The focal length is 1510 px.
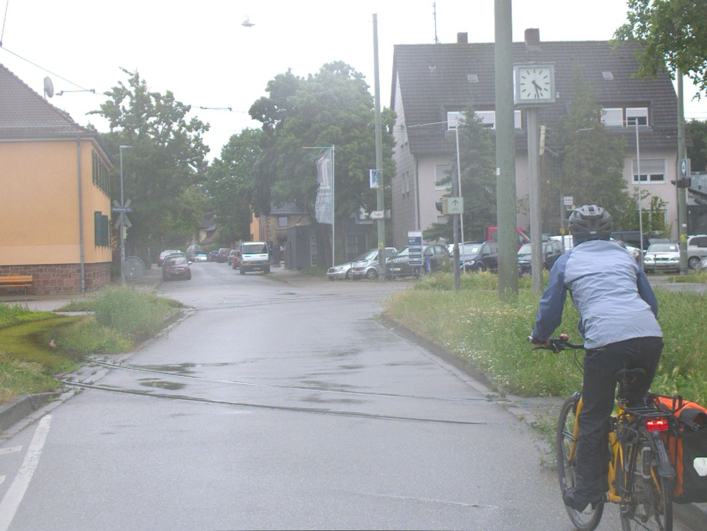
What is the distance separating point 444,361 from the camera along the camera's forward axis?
1967 cm

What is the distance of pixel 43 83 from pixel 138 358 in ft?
156

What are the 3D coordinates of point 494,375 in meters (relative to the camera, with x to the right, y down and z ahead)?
(1.50, 1.16, 16.18)

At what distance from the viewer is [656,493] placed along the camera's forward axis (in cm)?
666

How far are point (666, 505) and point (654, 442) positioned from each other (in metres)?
0.37

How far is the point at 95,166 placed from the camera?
2549 inches

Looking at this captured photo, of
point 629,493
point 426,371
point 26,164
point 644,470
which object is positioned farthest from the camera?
point 26,164

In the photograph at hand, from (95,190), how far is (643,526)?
59523 mm

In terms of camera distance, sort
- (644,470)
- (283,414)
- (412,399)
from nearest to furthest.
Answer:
(644,470) → (283,414) → (412,399)

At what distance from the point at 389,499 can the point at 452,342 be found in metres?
12.2

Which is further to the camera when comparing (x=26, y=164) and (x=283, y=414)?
(x=26, y=164)

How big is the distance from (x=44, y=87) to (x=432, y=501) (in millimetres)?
59436

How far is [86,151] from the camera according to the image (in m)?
64.7

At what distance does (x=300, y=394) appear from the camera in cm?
1547

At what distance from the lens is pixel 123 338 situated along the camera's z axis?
75.0ft

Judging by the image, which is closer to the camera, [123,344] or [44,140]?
[123,344]

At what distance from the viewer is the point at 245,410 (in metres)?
14.1

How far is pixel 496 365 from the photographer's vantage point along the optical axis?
16563mm

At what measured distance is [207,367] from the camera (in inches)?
775

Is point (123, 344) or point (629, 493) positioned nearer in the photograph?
point (629, 493)

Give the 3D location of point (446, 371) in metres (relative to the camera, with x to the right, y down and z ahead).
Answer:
(1.11, 1.25, 18.11)

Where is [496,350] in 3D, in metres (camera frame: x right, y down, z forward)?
(1.69, 1.00, 17.98)

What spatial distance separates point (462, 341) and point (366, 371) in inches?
89.0
